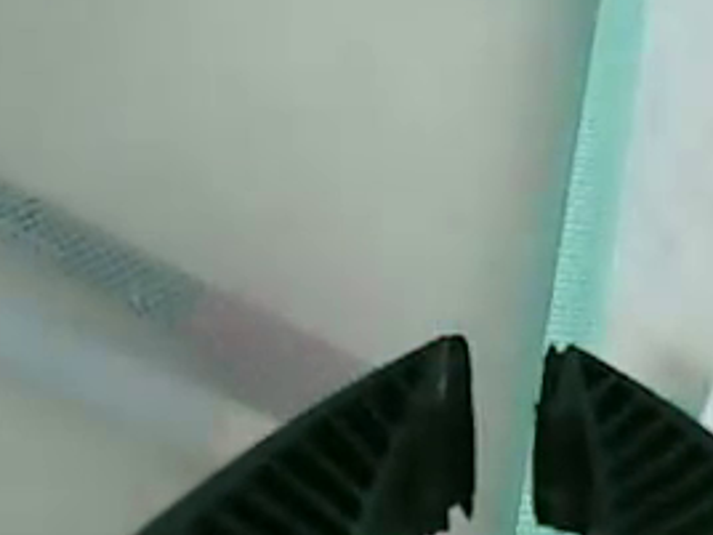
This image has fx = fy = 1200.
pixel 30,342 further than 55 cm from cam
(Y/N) N.
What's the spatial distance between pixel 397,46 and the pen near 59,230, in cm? Approximately 7 cm.
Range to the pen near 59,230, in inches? Approximately 9 in.
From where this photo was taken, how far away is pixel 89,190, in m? Approximately 0.24 m.
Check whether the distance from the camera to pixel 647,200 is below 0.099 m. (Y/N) N.
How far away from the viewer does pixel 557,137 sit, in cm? Approximately 23 cm.
